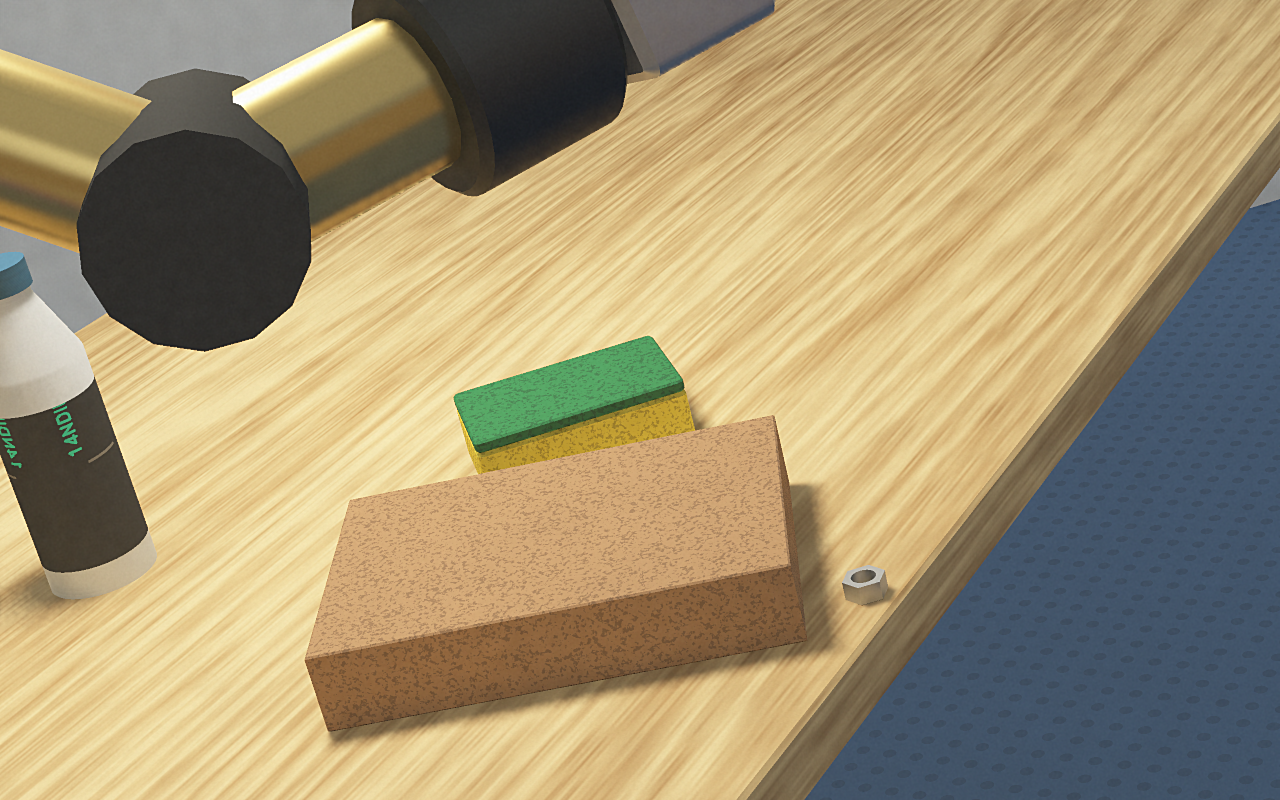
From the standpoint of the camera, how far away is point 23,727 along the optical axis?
3.243 ft

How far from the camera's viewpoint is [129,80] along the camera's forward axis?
316.7cm

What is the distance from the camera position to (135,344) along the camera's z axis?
1.41 metres

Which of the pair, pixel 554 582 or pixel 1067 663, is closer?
pixel 554 582

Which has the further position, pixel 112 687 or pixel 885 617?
pixel 112 687

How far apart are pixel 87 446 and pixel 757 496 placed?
1.095 ft

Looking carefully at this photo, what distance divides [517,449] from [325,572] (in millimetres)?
107

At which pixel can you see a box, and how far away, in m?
(559, 575), 0.926 m

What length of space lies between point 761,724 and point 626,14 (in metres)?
0.33

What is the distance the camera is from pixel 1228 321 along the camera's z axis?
3.28m

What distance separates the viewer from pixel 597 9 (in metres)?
0.62

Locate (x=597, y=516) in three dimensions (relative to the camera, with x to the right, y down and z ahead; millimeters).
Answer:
(-18, 50, 967)

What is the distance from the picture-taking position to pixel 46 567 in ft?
3.60

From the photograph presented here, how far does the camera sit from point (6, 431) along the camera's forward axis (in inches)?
41.74

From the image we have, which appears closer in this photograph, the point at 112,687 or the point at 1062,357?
the point at 112,687

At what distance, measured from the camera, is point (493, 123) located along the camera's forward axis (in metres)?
0.61

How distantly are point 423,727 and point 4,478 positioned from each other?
1.464ft

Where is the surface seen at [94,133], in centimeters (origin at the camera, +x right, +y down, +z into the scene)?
(-14.2, -6.9, 58.7)
